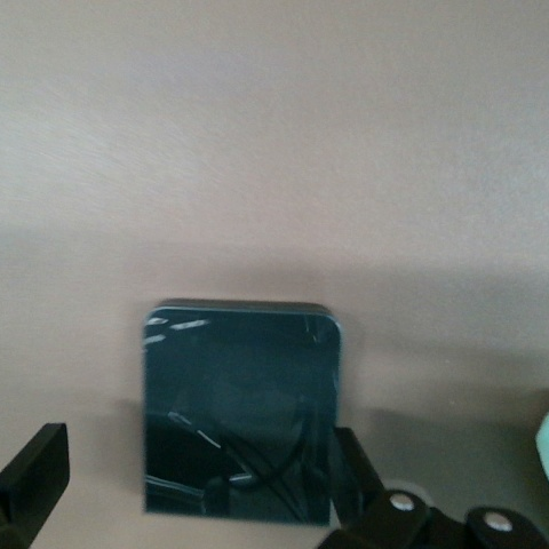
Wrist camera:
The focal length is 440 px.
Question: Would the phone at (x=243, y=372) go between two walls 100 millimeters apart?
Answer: yes

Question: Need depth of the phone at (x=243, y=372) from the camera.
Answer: 6.6 inches

